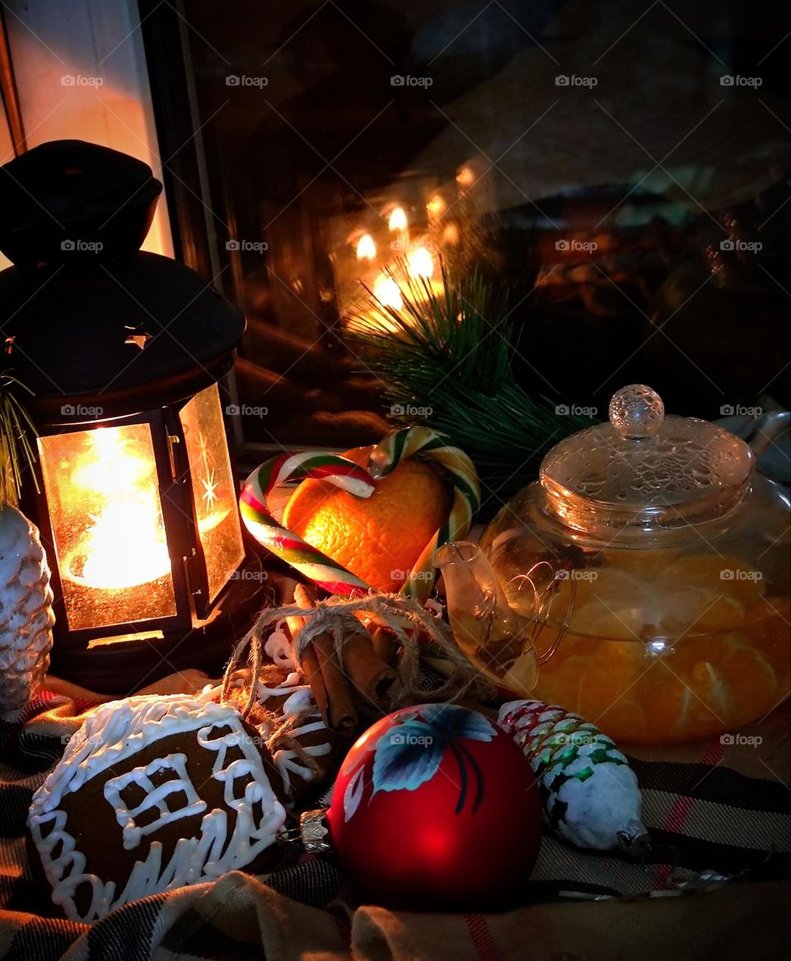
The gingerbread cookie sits 21 inches from the camera.
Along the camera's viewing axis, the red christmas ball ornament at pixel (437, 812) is 20 inches out.
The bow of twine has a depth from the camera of 24 inches.
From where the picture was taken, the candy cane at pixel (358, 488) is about 26 inches away.
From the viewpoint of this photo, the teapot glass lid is 23 inches away.
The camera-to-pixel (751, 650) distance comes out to 23 inches.
